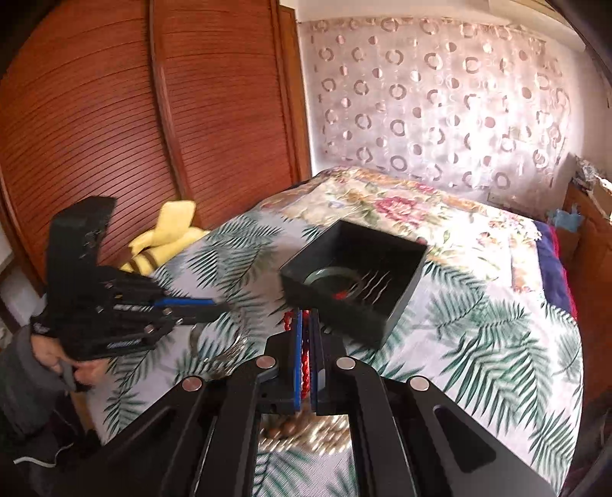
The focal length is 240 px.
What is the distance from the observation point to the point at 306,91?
6.167 feet

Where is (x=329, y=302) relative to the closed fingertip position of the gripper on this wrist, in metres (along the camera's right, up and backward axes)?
(0.022, -0.006, -0.091)

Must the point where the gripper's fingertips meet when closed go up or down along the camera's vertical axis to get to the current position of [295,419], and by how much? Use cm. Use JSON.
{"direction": "down", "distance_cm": 9.9}

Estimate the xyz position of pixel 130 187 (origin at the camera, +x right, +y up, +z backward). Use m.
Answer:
(-0.650, 0.261, -0.671)

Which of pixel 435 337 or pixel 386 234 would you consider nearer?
pixel 435 337

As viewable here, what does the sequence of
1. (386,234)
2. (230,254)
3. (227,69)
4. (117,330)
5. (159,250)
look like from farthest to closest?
(227,69) > (159,250) > (230,254) > (386,234) > (117,330)

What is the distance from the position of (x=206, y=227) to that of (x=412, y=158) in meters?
1.70

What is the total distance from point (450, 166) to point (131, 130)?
208.9 cm

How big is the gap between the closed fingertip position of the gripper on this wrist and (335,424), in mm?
102

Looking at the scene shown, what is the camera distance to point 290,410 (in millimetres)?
69

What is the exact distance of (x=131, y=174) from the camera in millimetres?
656

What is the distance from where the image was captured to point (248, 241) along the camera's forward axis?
415 mm

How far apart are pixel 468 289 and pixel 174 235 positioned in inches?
28.45

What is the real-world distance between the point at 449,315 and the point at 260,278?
0.836 feet

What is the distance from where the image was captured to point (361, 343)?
22.7 centimetres

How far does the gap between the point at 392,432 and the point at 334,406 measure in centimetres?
2.5

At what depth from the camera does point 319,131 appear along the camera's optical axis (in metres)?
2.08

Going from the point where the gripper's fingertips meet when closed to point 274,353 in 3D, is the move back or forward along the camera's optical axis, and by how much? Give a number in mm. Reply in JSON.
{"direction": "back", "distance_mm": 41}

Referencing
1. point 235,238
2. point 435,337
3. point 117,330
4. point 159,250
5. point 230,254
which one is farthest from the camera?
point 159,250

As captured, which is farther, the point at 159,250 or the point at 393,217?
the point at 393,217

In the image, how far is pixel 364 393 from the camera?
0.06 m

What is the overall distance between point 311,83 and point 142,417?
2.45 m

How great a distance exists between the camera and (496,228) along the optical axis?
0.84 m

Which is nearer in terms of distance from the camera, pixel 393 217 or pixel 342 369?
pixel 342 369

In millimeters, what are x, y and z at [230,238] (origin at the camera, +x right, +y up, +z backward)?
(-139, 36, -428)

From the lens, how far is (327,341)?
0.10 m

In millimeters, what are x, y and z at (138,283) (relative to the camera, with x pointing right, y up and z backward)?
(-161, -25, -186)
